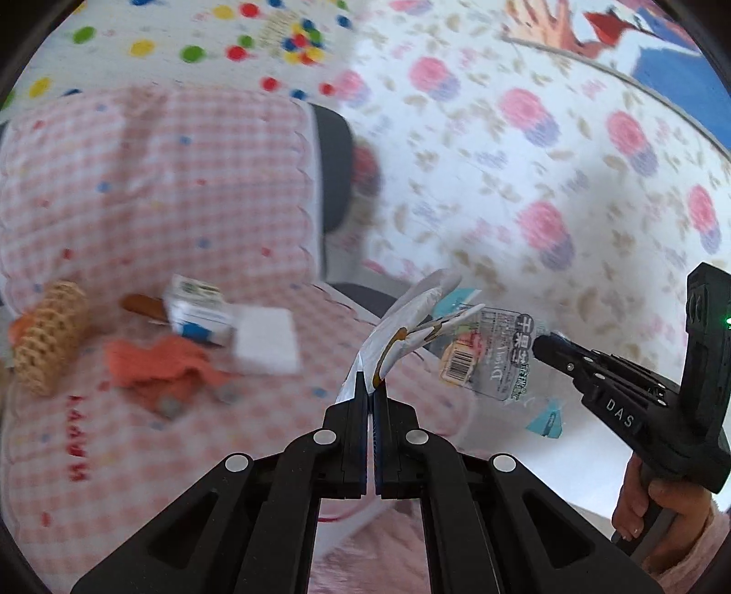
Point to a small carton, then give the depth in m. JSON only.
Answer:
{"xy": [196, 310], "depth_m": 0.262}

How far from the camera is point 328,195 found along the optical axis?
49.2cm

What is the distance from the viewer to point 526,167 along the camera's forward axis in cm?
48.2

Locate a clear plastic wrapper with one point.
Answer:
(484, 361)

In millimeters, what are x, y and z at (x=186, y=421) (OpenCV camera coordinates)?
(-160, 97, 197)

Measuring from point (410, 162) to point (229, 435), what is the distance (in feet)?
2.218

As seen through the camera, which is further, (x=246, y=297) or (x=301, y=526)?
(x=246, y=297)

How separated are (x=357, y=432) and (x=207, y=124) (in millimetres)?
442

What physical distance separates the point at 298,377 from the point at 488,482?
26.0 centimetres

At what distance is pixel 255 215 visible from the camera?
407 millimetres

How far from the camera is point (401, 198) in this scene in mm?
675

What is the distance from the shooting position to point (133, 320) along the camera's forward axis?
30.6 centimetres

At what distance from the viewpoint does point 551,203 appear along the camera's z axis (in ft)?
1.561

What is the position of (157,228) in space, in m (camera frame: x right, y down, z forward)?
(-0.287, -0.112, 0.293)

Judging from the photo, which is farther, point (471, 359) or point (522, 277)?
point (522, 277)

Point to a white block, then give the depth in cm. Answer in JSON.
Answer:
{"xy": [267, 340], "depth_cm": 29.2}

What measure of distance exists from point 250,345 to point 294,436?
10.8cm

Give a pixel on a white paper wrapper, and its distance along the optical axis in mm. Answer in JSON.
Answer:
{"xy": [411, 315], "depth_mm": 117}

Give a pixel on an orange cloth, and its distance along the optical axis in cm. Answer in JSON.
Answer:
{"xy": [155, 365], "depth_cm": 20.6}

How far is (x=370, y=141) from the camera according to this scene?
2.187 feet

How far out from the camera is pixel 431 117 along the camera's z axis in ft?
1.833

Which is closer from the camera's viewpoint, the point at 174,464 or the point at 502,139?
the point at 174,464
